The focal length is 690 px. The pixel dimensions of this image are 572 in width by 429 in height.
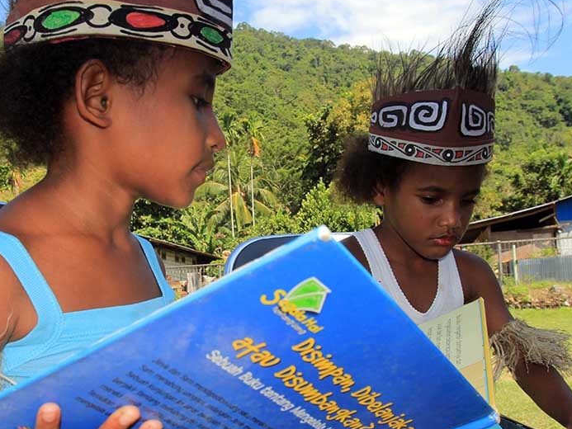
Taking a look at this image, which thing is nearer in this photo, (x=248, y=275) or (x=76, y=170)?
(x=248, y=275)

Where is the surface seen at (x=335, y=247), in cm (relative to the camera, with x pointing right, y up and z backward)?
(4, -3, -57)

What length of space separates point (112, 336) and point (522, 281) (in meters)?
16.6

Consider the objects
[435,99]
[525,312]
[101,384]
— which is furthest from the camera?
[525,312]

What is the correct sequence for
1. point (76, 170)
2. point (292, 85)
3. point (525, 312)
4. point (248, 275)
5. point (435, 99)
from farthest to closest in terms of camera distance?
point (292, 85), point (525, 312), point (435, 99), point (76, 170), point (248, 275)

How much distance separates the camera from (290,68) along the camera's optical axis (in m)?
39.1

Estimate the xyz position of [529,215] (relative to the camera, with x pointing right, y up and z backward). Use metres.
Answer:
(8.97, -0.05, -25.92)

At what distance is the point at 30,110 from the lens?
1.24 m

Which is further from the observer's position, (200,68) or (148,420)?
(200,68)

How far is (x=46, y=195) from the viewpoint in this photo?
1.17 metres

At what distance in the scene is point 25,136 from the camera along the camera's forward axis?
4.20 ft

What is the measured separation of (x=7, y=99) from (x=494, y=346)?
1.21 metres

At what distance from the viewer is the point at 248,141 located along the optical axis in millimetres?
34193

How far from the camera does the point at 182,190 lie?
3.72 ft

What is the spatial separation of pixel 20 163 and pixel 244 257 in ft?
2.42

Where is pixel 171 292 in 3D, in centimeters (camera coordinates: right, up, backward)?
(-24, -16, -140)

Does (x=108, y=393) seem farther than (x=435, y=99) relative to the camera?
No

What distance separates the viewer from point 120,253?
127 cm

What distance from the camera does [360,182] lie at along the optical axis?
2.47m

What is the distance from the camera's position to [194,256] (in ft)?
85.3

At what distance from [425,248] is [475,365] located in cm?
84

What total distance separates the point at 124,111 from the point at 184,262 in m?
25.7

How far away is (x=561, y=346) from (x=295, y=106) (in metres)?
41.3
